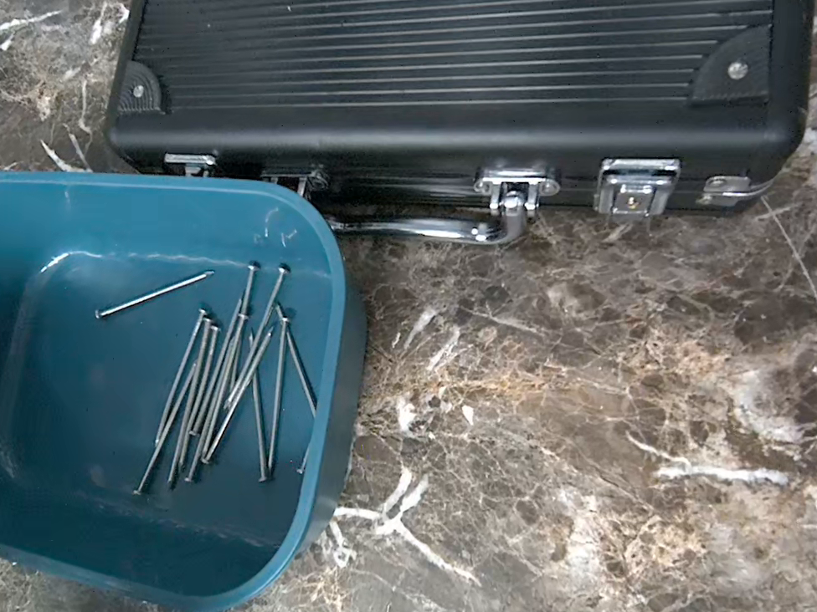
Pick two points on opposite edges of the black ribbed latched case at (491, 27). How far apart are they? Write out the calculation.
True span ≈ 28.8 cm
Edge pixels: (127, 27), (810, 27)
Span in the image = 810 - 127 = 683 px
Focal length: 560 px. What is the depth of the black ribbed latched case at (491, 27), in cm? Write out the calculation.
Depth = focal length × true span / span in the image = 560 × 28.8 / 683 = 23.6 cm
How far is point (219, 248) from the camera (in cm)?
30.5
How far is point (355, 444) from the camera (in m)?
0.277
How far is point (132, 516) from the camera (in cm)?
30.1
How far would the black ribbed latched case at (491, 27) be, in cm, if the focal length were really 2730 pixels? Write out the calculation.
Depth = focal length × true span / span in the image = 2730 × 28.8 / 683 = 115.1 cm
